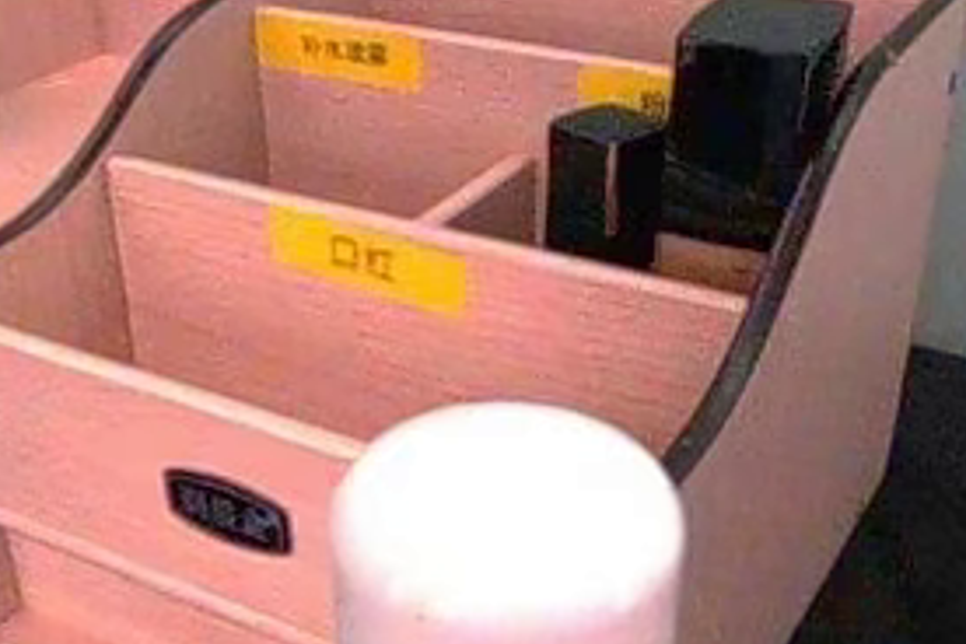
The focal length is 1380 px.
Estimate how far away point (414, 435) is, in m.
0.138
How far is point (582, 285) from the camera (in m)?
0.265
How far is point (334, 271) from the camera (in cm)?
29.8
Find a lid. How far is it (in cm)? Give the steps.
Position in the image: (509, 537)
Edges: (337, 600), (673, 600)
Span in the image = 673 - 337 = 336 px
True span ≈ 3.1 cm
Depth = focal length · true span / span in the image = 1380 · 3.1 / 336 = 12.7 cm
